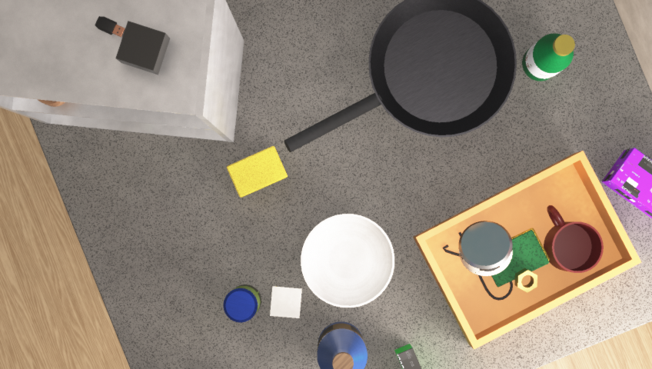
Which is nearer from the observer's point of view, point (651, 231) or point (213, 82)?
point (213, 82)

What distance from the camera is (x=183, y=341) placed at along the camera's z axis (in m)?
2.22

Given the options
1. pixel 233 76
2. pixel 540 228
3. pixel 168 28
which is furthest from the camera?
pixel 540 228

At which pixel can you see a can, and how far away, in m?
(242, 303), 2.086 m

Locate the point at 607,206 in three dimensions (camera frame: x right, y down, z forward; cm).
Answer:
(44.8, 3.5, 214.9)

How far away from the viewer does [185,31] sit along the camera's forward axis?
1678mm

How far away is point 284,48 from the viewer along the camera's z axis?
87.86 inches

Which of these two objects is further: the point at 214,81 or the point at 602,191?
the point at 602,191

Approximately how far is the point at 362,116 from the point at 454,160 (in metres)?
0.17

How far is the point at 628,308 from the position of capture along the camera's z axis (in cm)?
221.9

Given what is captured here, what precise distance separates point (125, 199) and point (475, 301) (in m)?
0.60

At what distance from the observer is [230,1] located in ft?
7.33

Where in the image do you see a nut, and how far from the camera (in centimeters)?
(530, 284), 217.0 centimeters

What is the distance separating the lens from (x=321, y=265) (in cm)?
221.4

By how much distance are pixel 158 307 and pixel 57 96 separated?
62.9 cm

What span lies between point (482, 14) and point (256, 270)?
558 mm

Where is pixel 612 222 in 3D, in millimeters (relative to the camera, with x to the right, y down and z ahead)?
(456, 61, 2153)

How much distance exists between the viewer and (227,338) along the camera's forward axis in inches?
87.32

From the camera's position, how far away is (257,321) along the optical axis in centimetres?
221.9
